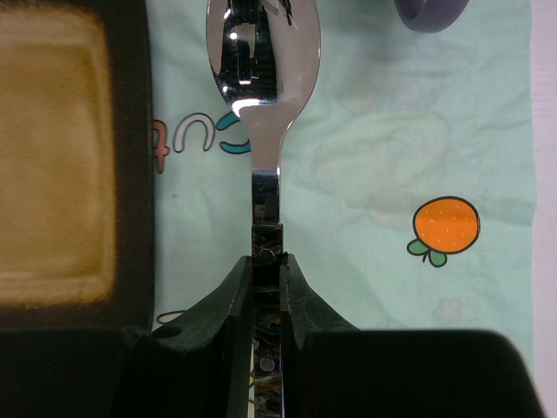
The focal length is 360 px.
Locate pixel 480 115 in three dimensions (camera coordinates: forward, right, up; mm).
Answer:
(192, 108, 50)

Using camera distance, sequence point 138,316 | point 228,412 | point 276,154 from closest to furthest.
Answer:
1. point 228,412
2. point 276,154
3. point 138,316

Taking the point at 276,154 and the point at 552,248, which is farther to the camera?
the point at 552,248

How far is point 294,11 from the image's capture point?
0.129 m

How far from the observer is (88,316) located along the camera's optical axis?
191 millimetres

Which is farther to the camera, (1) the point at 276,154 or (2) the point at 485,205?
(2) the point at 485,205

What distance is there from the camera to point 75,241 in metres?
0.202

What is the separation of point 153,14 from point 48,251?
14.4cm

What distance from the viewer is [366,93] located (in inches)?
7.62

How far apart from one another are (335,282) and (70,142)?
0.165 meters

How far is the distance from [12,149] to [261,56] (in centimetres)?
15.9

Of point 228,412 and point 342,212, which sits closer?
point 228,412

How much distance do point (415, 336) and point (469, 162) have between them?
18.8cm

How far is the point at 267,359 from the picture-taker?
0.043 m

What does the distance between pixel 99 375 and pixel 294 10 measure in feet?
0.433

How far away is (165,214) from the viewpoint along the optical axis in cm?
20.3

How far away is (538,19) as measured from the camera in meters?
0.188

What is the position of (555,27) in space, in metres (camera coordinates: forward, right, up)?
(0.188, 0.145, 0.095)

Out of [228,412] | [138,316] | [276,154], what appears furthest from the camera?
[138,316]

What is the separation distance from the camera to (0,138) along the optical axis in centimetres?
20.1

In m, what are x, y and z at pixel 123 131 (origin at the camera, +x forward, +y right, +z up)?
(0.183, -0.078, 0.039)

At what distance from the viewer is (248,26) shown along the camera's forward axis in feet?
0.427
